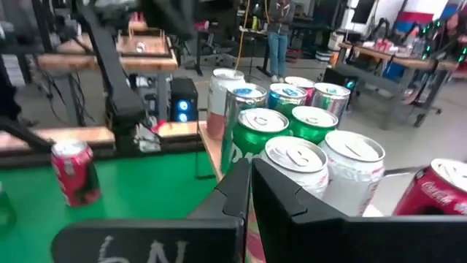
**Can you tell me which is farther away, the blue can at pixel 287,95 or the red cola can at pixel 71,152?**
The red cola can.

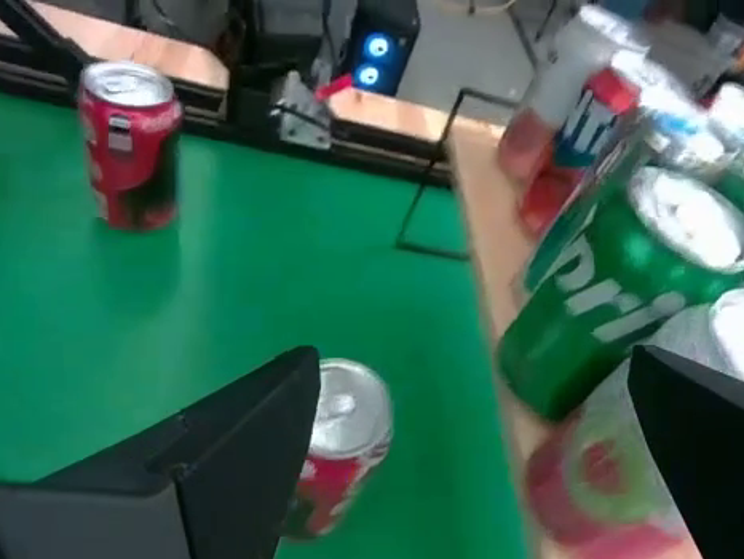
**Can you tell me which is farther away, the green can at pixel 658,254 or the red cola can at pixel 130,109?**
The red cola can.

